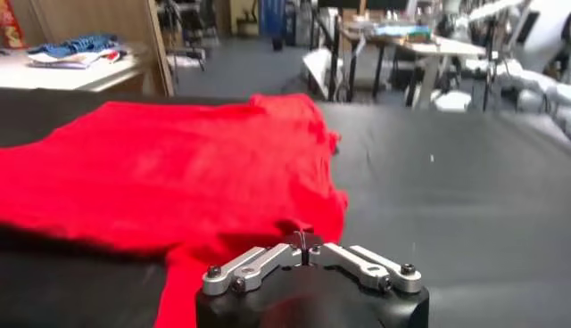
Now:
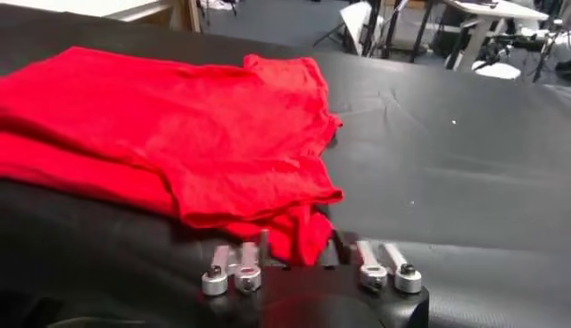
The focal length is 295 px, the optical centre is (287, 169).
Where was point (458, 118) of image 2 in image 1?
[432, 153]
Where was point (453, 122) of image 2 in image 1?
[430, 156]
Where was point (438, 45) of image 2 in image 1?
[395, 79]
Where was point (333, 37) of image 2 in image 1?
[299, 82]
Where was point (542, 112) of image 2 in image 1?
[503, 139]
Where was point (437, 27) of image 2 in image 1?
[392, 65]
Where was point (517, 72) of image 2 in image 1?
[469, 99]
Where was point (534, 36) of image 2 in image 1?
[478, 69]
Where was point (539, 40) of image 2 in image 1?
[483, 73]
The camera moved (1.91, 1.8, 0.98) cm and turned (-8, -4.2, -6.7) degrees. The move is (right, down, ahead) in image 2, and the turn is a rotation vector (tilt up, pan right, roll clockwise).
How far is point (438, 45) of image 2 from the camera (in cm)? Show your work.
Same point in image 1: (395, 79)
Lens distortion: small
Without the rotation = (395, 79) rotated by (8, 4.2, 6.7) degrees = (440, 44)
Shift in x = 440 − 438 = 2 px, too small to triangulate
Depth by eye ≈ 343.9 cm
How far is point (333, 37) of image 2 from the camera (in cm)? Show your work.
Same point in image 1: (299, 82)
Lens distortion: small
Without the rotation = (299, 82) rotated by (8, 4.2, 6.7) degrees = (335, 38)
Shift in x = 335 − 333 = 2 px, too small to triangulate
Depth by eye ≈ 355.5 cm
